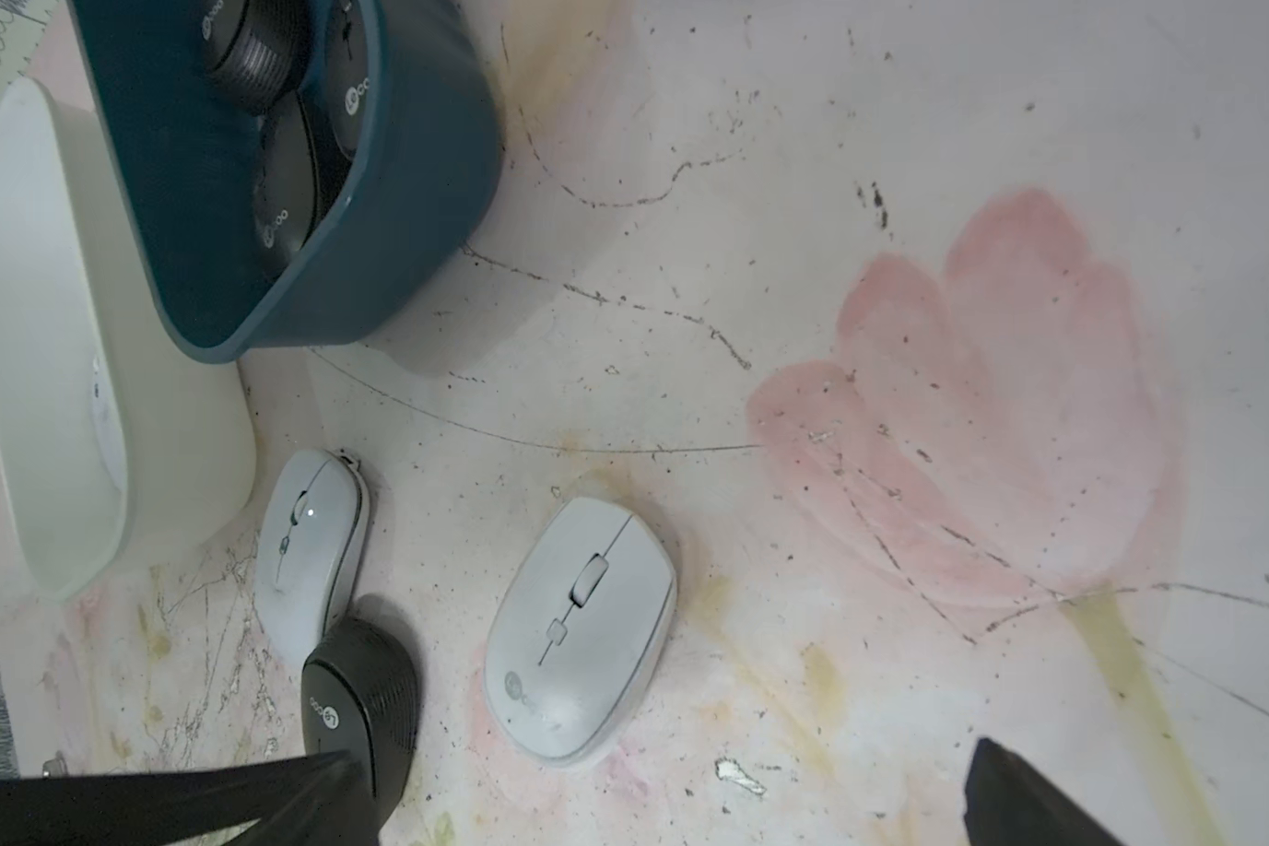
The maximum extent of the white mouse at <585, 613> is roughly 9 centimetres.
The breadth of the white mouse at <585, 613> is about 6 centimetres.
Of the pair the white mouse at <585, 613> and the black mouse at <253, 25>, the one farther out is the black mouse.
